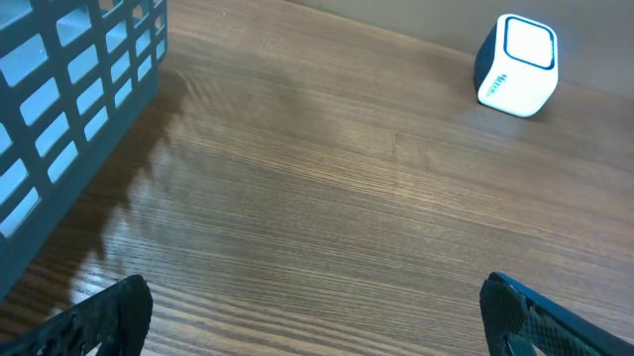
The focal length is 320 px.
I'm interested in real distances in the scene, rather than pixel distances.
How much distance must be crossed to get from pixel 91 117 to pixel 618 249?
473 mm

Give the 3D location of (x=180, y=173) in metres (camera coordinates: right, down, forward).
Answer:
(-0.114, -0.004, 0.267)

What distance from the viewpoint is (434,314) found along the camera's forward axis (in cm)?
23.4

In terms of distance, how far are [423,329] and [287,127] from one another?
22.0cm

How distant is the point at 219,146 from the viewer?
0.967 feet

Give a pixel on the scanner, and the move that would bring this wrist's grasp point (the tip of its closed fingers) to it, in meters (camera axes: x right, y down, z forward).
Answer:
[516, 67], offset (0.260, -0.179, 0.320)

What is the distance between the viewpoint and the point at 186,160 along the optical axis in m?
0.277

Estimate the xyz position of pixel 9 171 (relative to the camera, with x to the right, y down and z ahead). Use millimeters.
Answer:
(-151, -4, 156)

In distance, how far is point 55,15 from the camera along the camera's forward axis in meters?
0.148

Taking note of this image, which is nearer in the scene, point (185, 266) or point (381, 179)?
point (185, 266)

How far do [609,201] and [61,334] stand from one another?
0.495 meters

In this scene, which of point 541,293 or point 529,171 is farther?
point 529,171

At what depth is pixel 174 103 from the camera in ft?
1.054

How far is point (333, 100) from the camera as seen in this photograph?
14.98 inches

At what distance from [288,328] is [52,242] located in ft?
0.541

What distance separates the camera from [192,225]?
0.239 metres

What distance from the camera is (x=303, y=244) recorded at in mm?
248

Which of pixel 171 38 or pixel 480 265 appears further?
pixel 171 38
